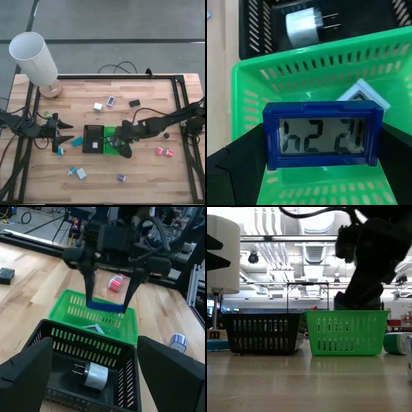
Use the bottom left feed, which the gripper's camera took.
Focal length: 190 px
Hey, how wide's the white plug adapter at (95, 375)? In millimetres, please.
28 millimetres
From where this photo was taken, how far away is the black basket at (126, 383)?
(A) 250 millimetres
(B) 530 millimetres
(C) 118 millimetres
A
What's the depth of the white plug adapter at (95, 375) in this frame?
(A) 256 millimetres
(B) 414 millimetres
A
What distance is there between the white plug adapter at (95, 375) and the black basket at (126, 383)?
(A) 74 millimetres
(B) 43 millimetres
B
